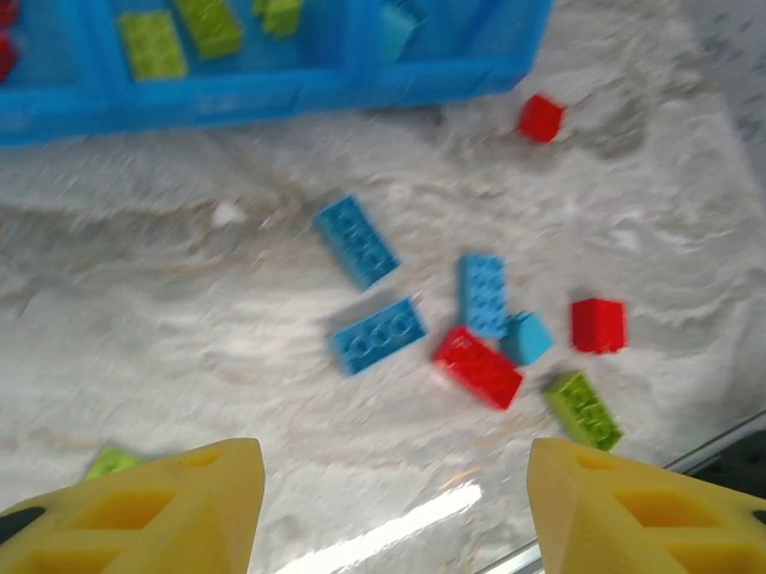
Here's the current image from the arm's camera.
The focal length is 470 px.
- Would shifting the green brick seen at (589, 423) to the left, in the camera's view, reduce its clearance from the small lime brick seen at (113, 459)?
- Yes
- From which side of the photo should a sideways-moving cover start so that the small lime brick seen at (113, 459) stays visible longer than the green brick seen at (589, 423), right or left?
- Right
